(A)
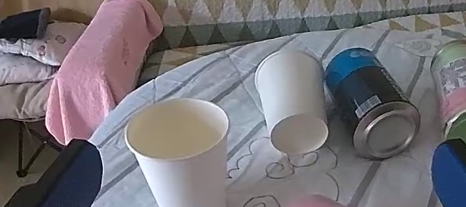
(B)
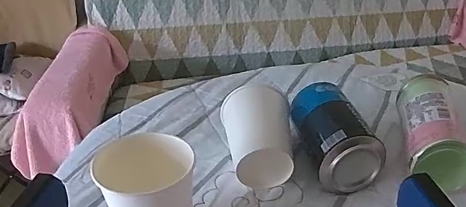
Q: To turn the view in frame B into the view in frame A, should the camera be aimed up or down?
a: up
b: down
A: b
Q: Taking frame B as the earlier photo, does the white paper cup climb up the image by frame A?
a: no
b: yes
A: b
